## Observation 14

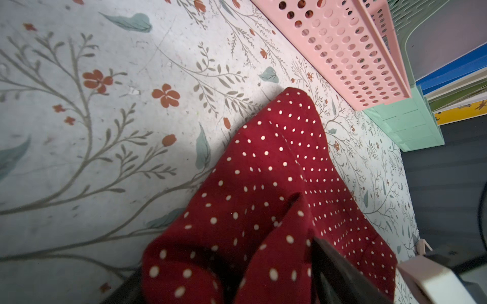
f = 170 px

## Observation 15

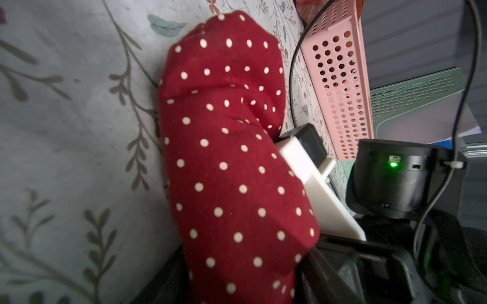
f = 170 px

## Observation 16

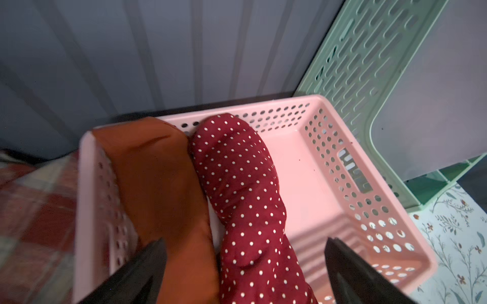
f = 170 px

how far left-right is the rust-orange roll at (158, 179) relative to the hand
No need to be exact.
10 centimeters to the left.

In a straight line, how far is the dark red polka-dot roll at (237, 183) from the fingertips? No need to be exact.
Roughly 10 centimeters.

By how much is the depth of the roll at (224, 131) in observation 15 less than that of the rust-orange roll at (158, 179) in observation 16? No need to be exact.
12 centimeters.

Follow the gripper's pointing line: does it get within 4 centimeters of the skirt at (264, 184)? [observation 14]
Yes.

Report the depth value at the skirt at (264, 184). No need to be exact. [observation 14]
Roughly 13 centimeters.

